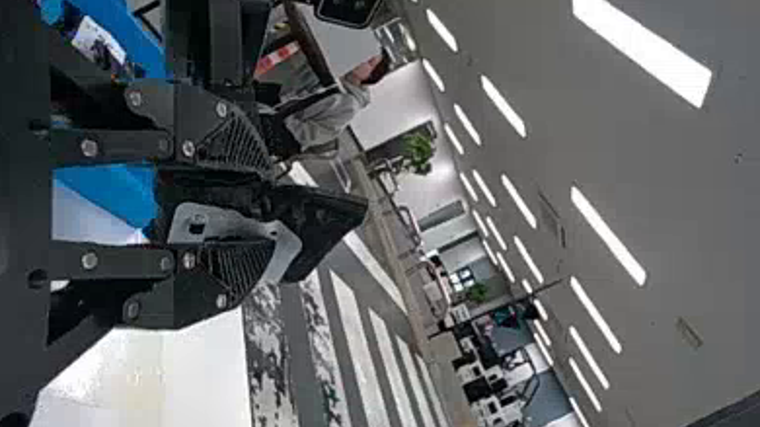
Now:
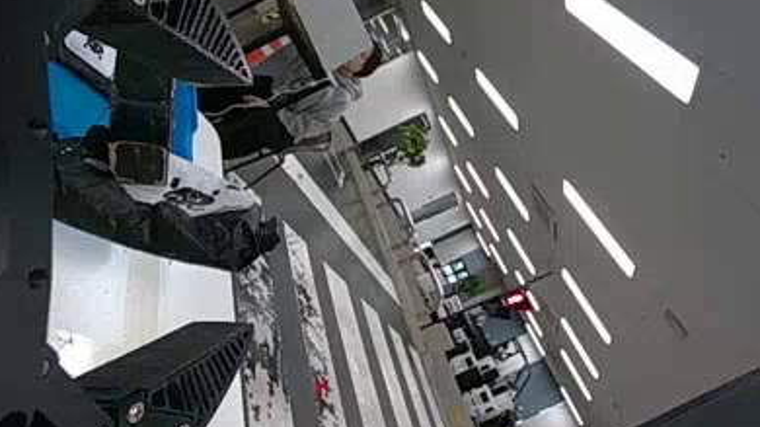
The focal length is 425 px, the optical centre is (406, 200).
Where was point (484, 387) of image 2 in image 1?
[492, 397]
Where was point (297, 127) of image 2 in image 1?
[304, 135]
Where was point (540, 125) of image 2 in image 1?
[547, 133]
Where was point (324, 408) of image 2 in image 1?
[331, 419]
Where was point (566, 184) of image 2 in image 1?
[574, 191]
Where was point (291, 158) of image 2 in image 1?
[298, 166]
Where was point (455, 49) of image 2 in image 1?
[460, 57]
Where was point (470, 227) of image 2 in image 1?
[477, 235]
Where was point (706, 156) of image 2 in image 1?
[719, 162]
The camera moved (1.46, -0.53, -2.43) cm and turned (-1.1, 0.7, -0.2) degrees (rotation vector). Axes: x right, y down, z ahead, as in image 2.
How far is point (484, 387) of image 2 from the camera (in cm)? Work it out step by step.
Match in image 1: (492, 397)
Lens distortion: small
With the camera's turn undone = (492, 397) rotated by (1.1, -0.7, 0.2) degrees = (485, 387)
Parallax in x = 485 - 484 = 1 px, too small to triangulate
Estimated depth ≈ 899.4 cm
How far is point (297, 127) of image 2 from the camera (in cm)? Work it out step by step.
Match in image 1: (304, 135)
Lens distortion: small
With the camera's turn undone = (304, 135) rotated by (1.1, -0.7, 0.2) degrees = (298, 126)
Parallax in x = 298 - 297 = 1 px, too small to triangulate
Estimated depth ≈ 246.6 cm
